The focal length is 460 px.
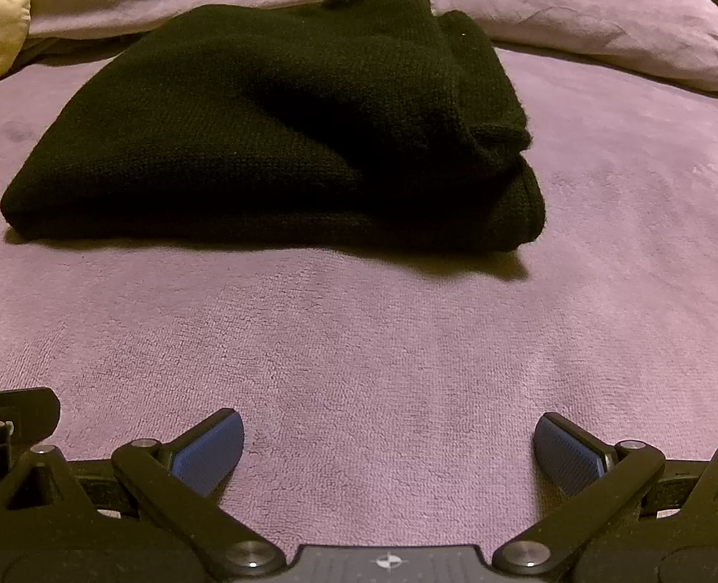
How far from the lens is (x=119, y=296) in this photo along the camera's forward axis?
0.600ft

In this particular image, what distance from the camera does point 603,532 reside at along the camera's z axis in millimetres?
59

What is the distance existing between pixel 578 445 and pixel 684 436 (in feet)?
0.255

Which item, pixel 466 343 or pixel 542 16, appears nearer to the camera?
pixel 466 343

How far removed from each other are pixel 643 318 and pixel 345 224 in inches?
5.37

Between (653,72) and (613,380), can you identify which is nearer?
(613,380)

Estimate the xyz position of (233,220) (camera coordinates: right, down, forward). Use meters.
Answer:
(-0.056, -0.032, 0.203)

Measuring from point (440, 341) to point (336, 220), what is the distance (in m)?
0.071

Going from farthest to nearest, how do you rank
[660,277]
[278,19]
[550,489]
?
[278,19], [660,277], [550,489]

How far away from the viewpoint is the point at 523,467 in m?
0.129

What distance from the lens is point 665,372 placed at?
0.506 feet

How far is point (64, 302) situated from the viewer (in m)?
0.180

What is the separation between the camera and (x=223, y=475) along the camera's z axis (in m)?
0.115

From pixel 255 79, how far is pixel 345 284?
114 millimetres

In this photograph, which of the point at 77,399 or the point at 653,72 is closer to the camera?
the point at 77,399

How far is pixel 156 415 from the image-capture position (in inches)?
5.54

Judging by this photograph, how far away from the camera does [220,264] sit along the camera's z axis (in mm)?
198

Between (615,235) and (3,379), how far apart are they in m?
0.297

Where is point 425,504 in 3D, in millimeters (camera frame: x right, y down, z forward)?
(18, 60, 122)

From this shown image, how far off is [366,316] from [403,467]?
6.3 cm

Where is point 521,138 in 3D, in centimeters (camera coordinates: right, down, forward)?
(7.1, -6.9, 19.2)

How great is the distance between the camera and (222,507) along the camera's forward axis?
118 mm

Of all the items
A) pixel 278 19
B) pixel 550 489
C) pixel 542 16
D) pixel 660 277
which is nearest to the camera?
pixel 550 489
